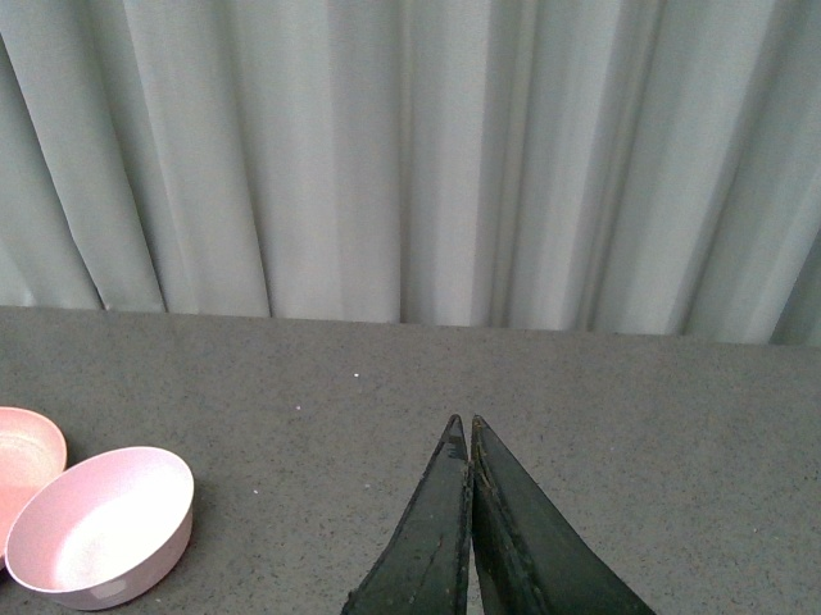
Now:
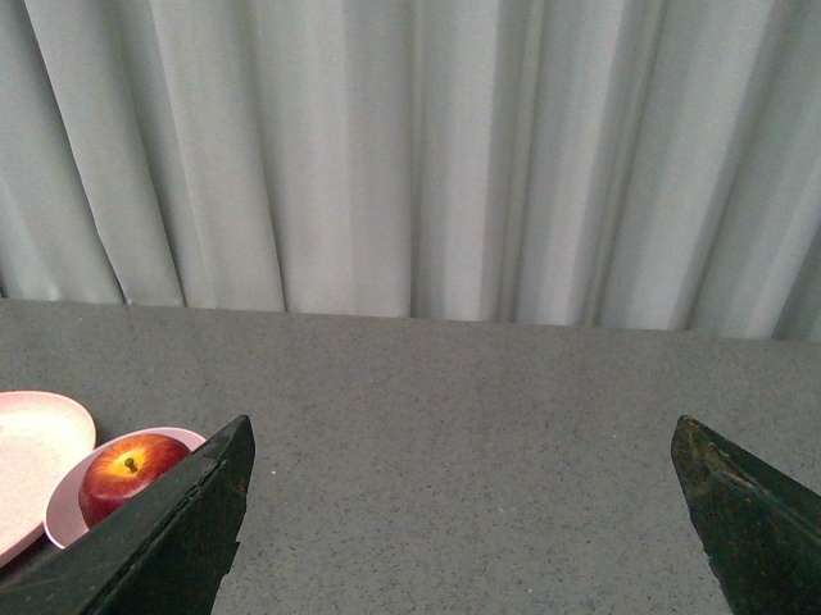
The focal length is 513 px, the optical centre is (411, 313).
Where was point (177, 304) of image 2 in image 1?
[158, 309]
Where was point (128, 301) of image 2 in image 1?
[107, 307]
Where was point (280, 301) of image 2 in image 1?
[265, 306]
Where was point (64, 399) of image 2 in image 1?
[33, 414]
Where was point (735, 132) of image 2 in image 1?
[735, 131]
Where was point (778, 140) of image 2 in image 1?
[778, 139]
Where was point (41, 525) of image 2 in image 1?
[2, 558]
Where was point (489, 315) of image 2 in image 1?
[481, 320]
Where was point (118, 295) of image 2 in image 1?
[96, 301]
